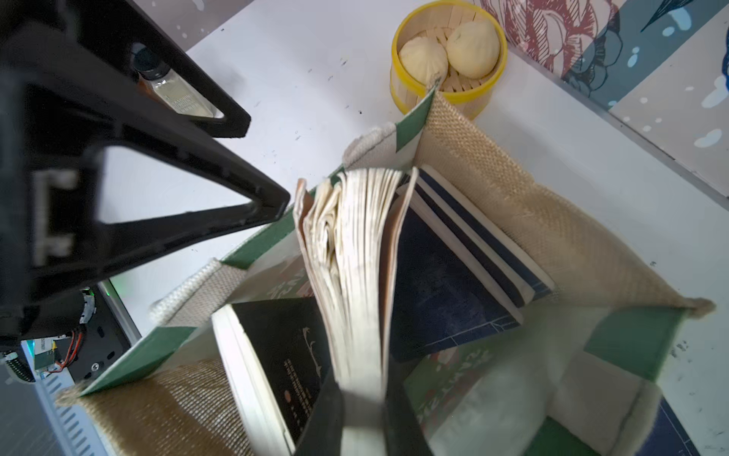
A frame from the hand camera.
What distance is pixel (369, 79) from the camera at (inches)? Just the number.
17.2
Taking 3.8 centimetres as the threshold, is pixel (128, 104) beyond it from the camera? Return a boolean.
true
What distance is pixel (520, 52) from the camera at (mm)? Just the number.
453
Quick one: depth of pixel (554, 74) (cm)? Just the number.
44.4
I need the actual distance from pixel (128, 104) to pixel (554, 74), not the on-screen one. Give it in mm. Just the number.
589
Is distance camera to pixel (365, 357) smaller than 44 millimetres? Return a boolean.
false
